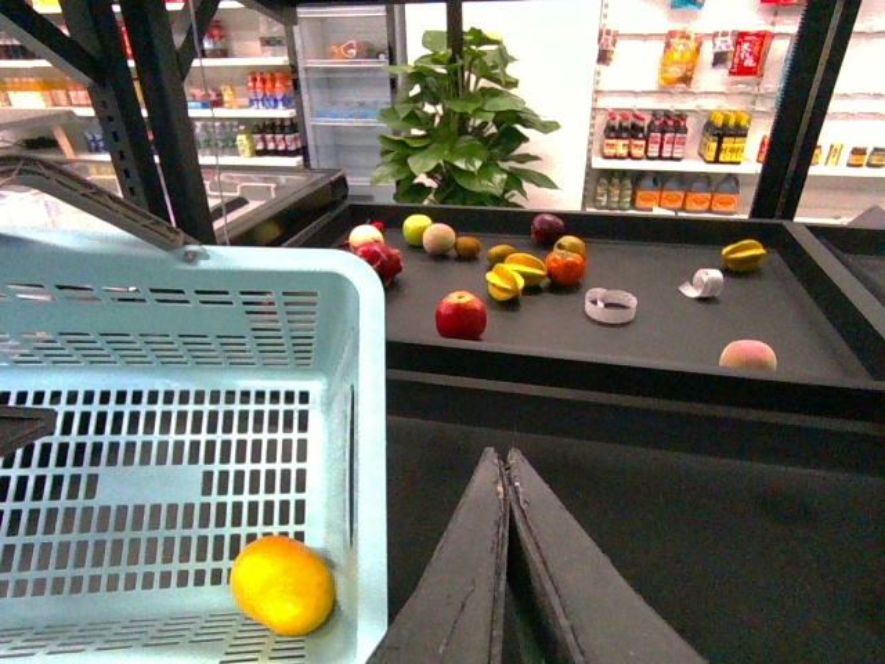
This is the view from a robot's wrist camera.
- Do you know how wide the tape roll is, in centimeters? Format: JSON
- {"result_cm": 10.3}
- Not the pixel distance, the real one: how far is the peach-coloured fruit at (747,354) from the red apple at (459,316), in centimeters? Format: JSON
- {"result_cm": 48.8}
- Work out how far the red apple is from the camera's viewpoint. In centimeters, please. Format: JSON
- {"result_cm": 103.1}
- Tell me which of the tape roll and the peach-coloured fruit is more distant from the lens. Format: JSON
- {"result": "tape roll"}
